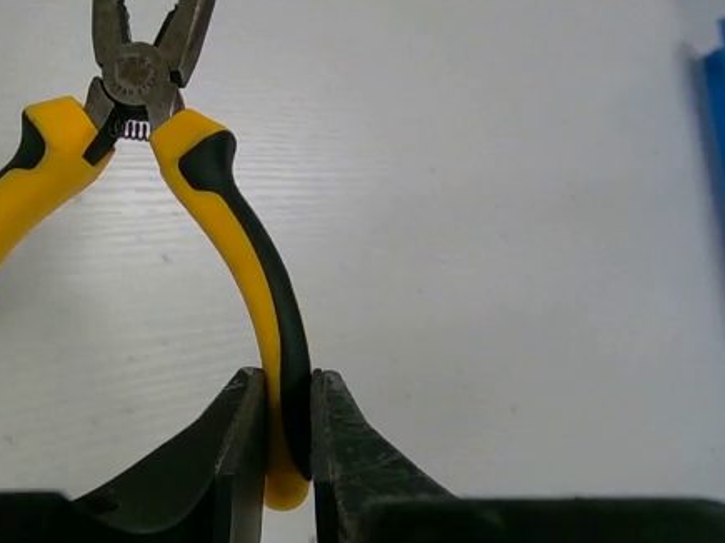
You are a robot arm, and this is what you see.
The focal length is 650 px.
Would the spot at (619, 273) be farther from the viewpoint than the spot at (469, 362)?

yes

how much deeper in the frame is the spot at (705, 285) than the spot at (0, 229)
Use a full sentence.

The spot at (705, 285) is farther from the camera than the spot at (0, 229) by 11.8 inches.

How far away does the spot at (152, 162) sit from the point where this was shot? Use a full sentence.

Looking through the camera, the spot at (152, 162) is about 10.2 inches away.

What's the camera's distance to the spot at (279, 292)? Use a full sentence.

The spot at (279, 292) lies at roughly 5.6 inches from the camera.

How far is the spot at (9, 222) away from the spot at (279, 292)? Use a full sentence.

The Euclidean distance from the spot at (9, 222) to the spot at (279, 292) measures 2.5 inches.

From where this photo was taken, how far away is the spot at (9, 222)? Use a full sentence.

The depth of the spot at (9, 222) is 5.6 inches.

